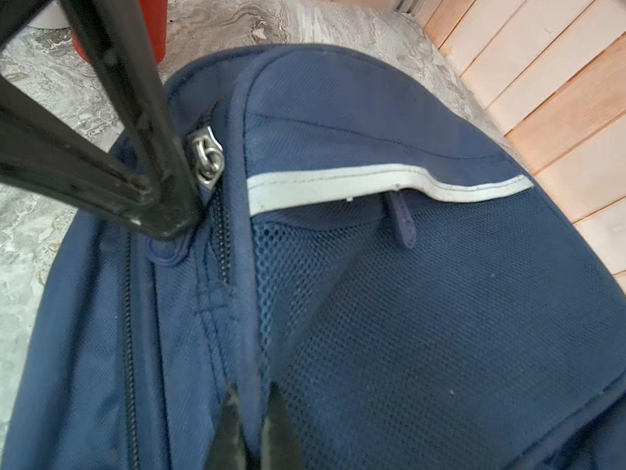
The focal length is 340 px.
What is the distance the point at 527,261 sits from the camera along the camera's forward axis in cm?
19.2

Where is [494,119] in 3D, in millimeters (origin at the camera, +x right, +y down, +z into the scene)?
(255, -159, 540)

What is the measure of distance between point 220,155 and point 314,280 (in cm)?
4.3

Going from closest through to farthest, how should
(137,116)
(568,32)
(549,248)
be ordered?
(137,116), (549,248), (568,32)

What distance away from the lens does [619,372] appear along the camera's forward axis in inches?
7.37

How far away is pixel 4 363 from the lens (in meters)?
0.168

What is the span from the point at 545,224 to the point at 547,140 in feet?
1.119

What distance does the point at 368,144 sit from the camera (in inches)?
5.42

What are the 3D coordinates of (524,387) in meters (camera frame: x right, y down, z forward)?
(0.078, 0.054, 0.153)

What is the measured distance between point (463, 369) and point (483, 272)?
4.9cm

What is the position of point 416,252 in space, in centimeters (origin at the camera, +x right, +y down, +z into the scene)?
(4.0, 0.6, 14.8)

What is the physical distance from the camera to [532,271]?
190mm

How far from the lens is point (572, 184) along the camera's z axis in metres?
0.477

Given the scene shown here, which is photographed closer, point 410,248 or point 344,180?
point 344,180

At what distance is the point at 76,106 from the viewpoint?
10.16 inches

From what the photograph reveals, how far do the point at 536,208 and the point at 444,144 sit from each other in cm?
6.9

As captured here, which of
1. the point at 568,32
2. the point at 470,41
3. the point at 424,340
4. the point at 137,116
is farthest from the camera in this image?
the point at 470,41

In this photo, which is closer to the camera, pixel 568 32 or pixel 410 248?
pixel 410 248

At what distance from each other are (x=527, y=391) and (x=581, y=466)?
2.17 inches

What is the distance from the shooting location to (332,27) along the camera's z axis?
48.3cm

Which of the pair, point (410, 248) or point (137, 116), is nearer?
point (137, 116)

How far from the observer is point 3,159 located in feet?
0.204

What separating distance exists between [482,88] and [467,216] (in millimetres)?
452
